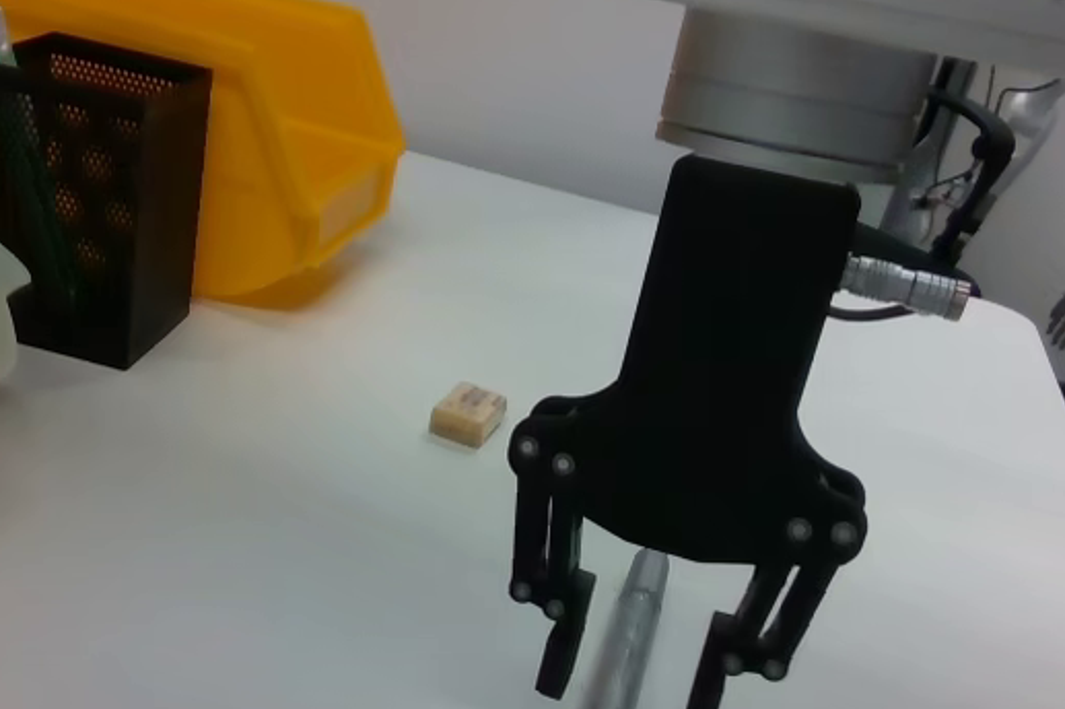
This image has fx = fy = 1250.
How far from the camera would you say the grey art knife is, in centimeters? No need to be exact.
The camera is 38 cm from the grey art knife.
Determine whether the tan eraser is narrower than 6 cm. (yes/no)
Yes.
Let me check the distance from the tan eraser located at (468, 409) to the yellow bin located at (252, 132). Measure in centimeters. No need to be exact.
Approximately 15 cm.
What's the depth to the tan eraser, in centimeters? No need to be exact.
Depth: 50 cm.
